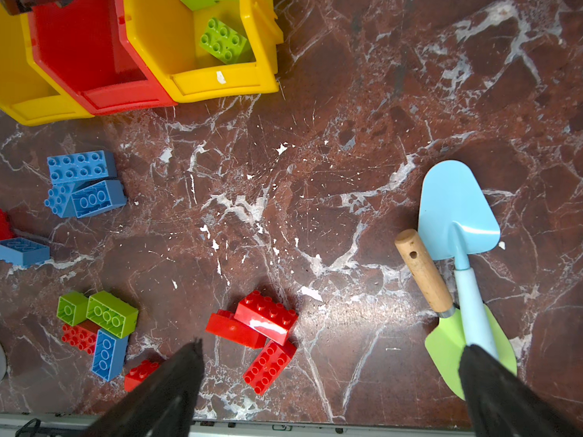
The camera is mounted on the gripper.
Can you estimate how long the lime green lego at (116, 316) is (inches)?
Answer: 2.9 in
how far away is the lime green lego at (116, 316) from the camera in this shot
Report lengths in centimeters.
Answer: 35.5 cm
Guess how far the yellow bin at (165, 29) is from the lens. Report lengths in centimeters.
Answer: 26.1 cm
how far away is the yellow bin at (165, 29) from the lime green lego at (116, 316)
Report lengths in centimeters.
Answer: 34.3 cm
